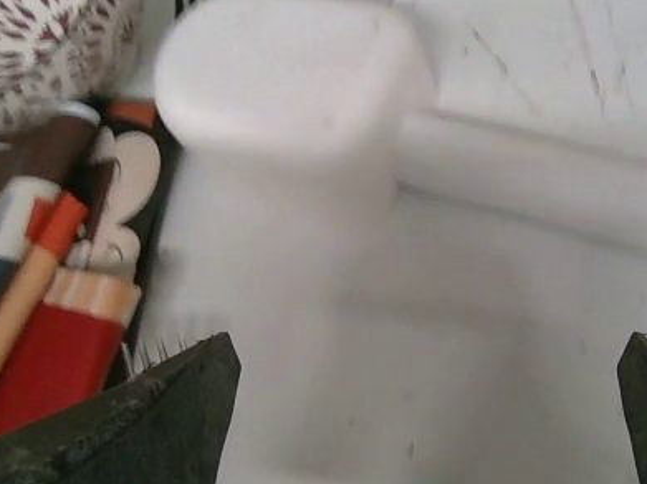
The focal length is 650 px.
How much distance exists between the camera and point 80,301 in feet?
0.701

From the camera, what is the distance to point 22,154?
0.799ft

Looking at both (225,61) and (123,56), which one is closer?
(225,61)

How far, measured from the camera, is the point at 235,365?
149 millimetres

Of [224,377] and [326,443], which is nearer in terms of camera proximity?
[224,377]

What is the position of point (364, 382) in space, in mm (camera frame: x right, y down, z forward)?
(13, 43, 197)

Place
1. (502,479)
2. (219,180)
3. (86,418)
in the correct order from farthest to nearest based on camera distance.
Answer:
(219,180)
(502,479)
(86,418)

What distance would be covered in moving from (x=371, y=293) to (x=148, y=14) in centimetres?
15.9

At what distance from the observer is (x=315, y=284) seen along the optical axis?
21.6cm

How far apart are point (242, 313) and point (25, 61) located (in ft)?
0.486

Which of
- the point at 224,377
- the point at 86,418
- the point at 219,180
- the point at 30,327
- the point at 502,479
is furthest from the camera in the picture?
the point at 219,180

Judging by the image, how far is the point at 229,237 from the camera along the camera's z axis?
235 millimetres

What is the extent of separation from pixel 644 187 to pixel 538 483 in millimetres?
89

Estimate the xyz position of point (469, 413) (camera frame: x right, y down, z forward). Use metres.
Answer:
(0.042, 0.050, 0.182)

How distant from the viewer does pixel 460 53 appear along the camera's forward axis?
0.234m

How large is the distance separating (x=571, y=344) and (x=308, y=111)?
10.2 cm

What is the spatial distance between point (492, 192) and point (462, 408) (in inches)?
2.62

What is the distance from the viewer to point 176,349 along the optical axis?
0.223 meters

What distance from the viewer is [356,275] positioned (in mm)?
212

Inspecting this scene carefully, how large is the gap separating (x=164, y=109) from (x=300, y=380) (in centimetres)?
9.7

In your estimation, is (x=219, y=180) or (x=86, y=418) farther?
(x=219, y=180)

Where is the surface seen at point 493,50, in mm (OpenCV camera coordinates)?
(61, -68, 230)

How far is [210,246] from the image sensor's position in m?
0.235
